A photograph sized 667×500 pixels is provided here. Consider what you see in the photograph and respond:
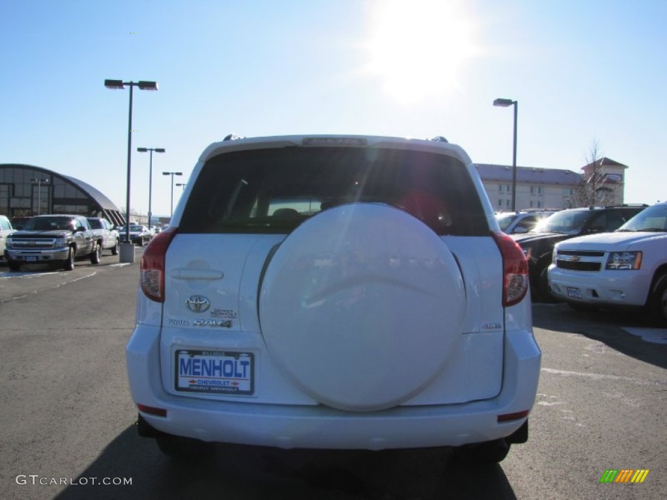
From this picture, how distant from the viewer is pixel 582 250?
26.6ft

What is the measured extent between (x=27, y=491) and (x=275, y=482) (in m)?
1.39

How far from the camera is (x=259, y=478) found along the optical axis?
3.10 m

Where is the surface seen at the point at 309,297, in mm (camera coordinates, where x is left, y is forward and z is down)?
(104, 2285, 207)

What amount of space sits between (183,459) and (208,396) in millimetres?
989

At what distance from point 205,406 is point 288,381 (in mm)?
432

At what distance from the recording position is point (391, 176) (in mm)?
3072

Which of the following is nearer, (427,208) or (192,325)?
(192,325)

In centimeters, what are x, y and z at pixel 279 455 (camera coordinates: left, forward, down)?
(36, 342, 135)

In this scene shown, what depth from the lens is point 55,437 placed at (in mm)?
3672

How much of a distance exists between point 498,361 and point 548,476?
111cm

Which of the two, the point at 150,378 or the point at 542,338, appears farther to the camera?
the point at 542,338

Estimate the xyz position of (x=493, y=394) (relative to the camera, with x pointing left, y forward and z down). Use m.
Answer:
(-0.78, 2.55, 0.71)

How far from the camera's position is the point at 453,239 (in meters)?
2.67

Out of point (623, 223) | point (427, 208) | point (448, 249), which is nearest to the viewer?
point (448, 249)

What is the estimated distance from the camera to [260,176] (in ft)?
10.1

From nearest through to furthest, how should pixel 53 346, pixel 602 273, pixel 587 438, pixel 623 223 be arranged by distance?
pixel 587 438
pixel 53 346
pixel 602 273
pixel 623 223

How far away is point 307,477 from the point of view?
3.09 m

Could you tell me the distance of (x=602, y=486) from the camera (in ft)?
9.98

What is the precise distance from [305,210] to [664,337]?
19.6 ft

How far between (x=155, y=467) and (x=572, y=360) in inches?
184

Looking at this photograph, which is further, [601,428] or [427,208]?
[601,428]

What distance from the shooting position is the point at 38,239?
16.6 meters
